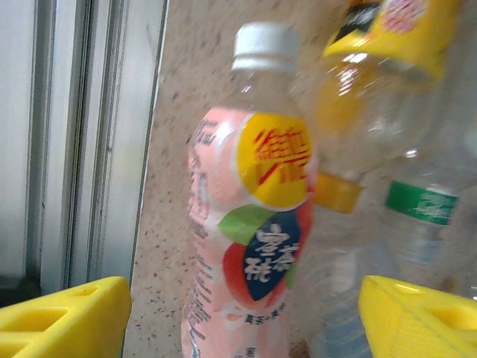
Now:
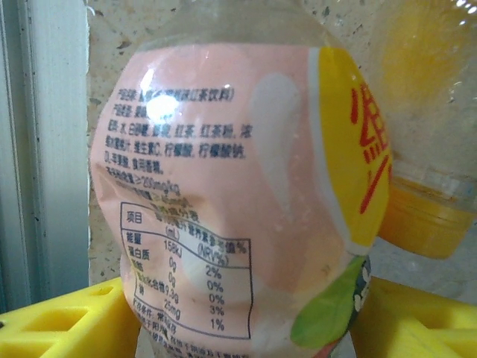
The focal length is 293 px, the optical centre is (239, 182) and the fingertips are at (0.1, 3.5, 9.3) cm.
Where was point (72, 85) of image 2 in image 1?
[142, 115]
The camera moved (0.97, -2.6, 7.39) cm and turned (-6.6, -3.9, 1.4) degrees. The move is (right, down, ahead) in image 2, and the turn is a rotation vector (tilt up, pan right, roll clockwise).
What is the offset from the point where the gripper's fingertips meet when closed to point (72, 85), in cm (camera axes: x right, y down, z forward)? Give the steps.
In image 1: (142, 115)
Lens distortion: small
Corrected for the turn = (142, 115) rotated by (6.6, 3.9, -1.4) degrees = (159, 82)
Shift in x = 159 - 72 = 87 px
Pixels from centre = 159 - 239 = -80 px
Depth = (focal length * move right - pixels from centre * move ahead) / shift = (293 * 0.97 - (-80) * 7.39) / 87 = (284.21 - (-591.2)) / 87 = 875.41 / 87 = 10.1 cm
Right of the camera = (x - centre x) * depth / focal length = (72 - 239) * 10.1 / 293 = -5.8 cm
Down from the camera = (y - centre y) * depth / focal length = (85 - 182) * 10.1 / 293 = -3.3 cm
From the fingertips = (right, down, depth) - fingertips = (-5.8, -3.3, 10.1) - (0.1, 3.5, 9.3) = (-5.9, -6.8, 0.8) cm
Between the fingers? no
